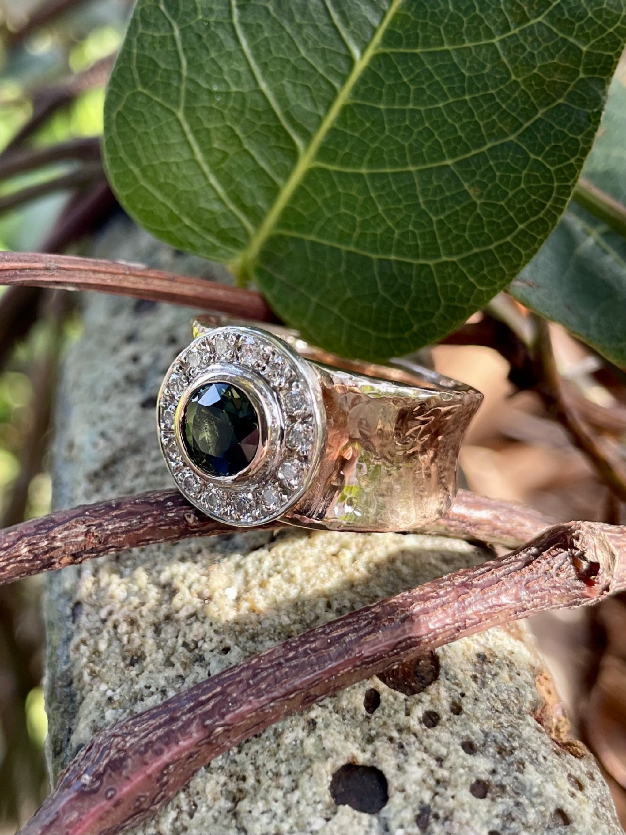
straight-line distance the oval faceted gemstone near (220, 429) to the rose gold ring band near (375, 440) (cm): 1
